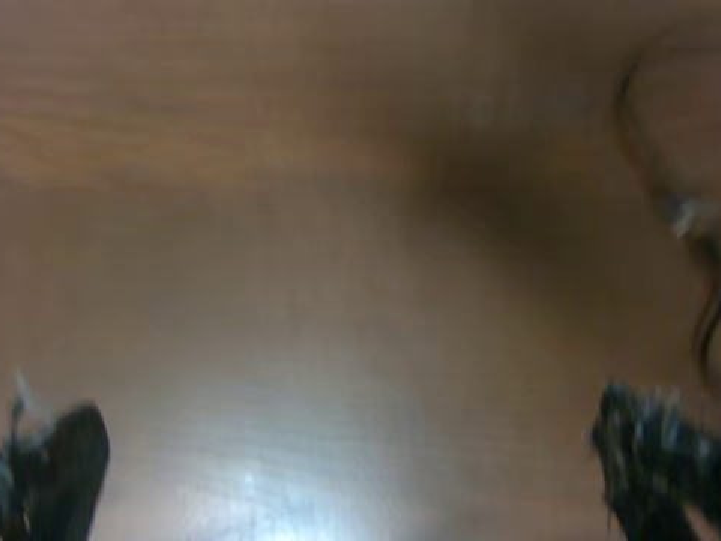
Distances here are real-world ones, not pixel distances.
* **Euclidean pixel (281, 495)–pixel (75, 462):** 20.4 centimetres
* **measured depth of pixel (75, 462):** 7.8 centimetres
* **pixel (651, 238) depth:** 26.8 centimetres
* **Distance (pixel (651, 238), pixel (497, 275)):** 8.4 centimetres
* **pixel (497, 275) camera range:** 26.9 centimetres
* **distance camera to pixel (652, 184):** 27.0 centimetres
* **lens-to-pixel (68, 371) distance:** 27.3 centimetres
